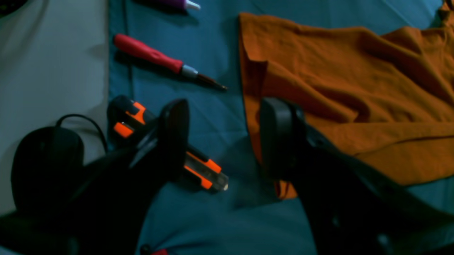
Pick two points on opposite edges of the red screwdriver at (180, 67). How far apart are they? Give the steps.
True size ≈ 14.3 cm
Opposite edges: (113, 39), (227, 87)
Size in pixels = √((227 - 113)² + (87 - 39)²) = 124 px
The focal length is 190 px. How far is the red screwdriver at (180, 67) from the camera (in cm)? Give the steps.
Distance = focal length · true size / size in pixels = 190 · 14.3 / 124 = 21.9 cm
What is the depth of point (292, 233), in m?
0.23
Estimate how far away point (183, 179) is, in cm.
22.5
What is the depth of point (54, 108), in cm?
21.8
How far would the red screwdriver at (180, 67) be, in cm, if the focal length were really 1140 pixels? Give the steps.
Distance = focal length · true size / size in pixels = 1140 · 14.3 / 124 = 131.5 cm
